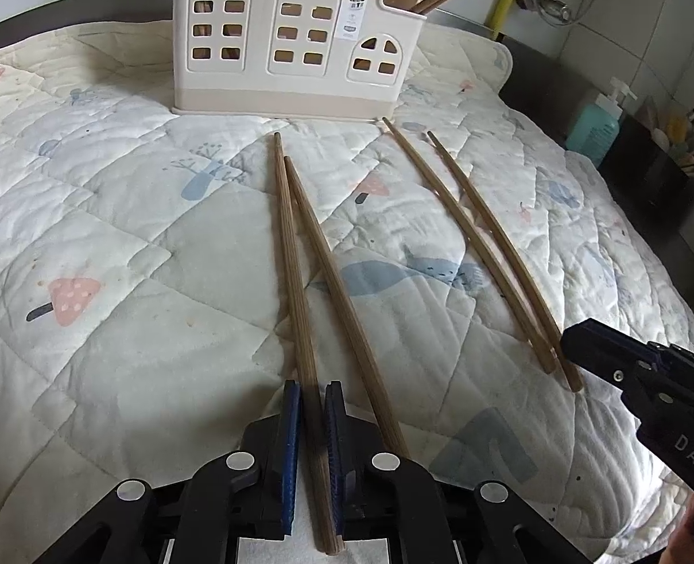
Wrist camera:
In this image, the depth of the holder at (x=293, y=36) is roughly 21.2 cm.
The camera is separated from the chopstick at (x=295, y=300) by 14.8 cm.
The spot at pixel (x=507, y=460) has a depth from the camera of 12.4 cm.
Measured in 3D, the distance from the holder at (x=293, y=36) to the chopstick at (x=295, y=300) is 19.9 cm.
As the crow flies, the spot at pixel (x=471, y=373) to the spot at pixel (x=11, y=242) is 24.8 cm.
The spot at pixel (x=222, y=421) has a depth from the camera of 11.0 cm.
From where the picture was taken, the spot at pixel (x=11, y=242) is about 12.7 cm away.
